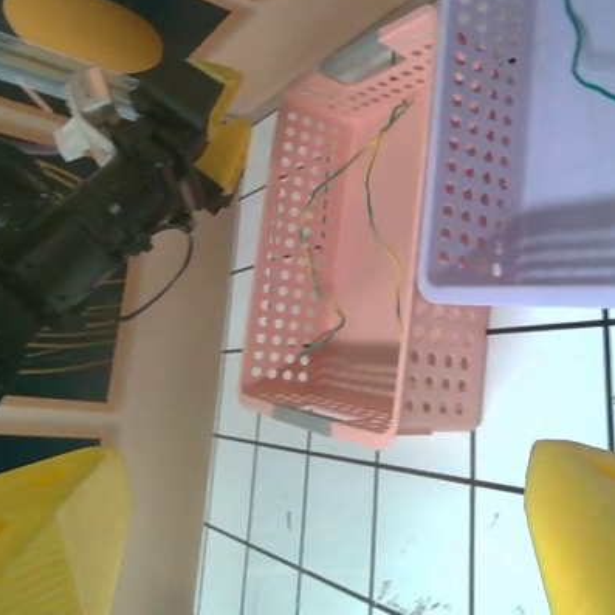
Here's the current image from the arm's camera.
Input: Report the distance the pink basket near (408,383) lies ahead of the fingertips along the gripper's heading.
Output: 23.0 cm
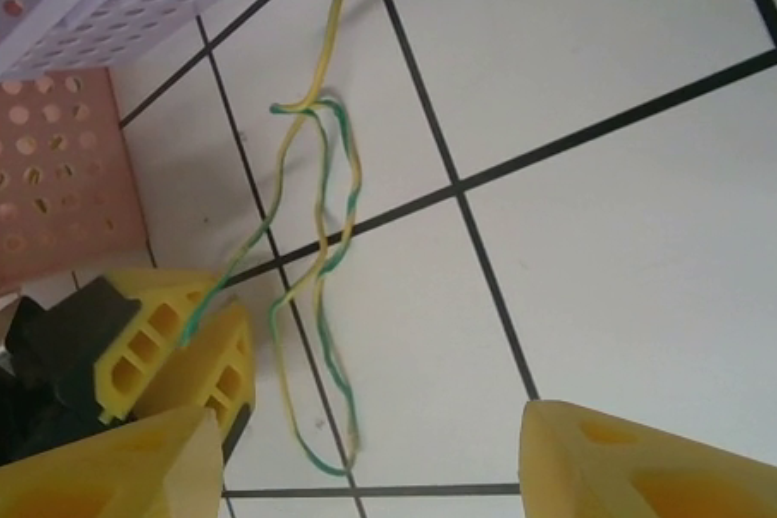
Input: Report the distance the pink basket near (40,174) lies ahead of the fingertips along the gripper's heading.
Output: 22.0 cm
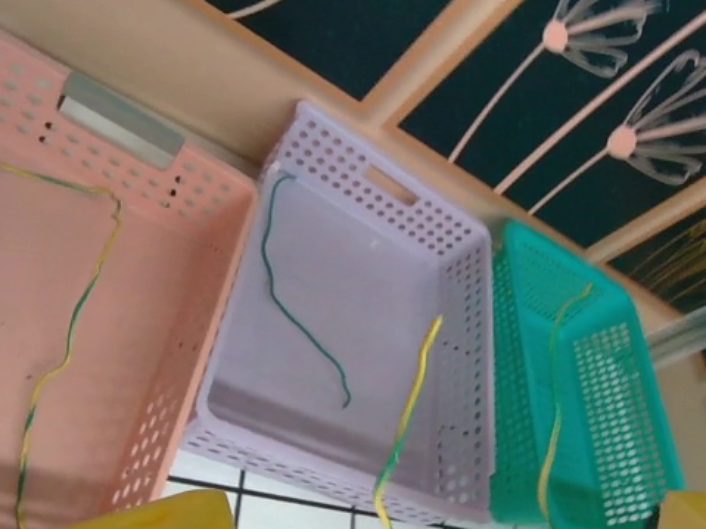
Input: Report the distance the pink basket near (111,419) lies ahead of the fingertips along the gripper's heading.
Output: 23.9 cm
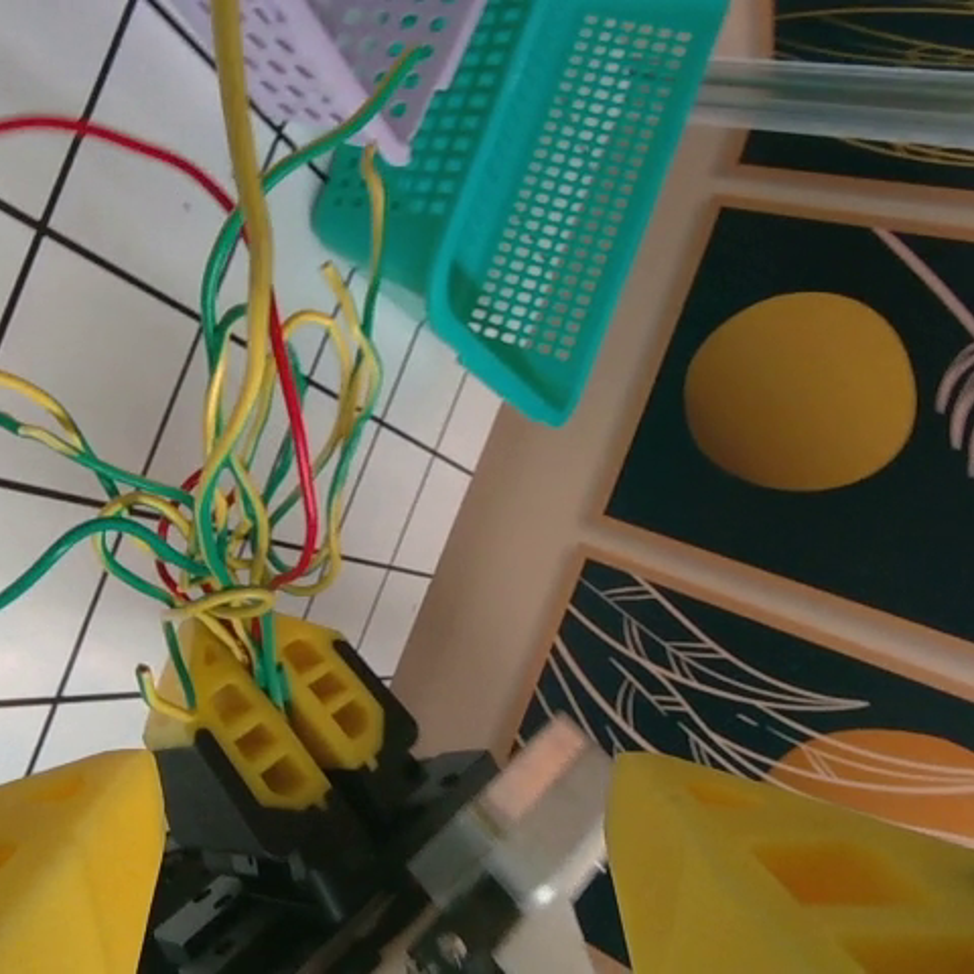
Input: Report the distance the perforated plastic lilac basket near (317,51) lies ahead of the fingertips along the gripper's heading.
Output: 25.1 cm
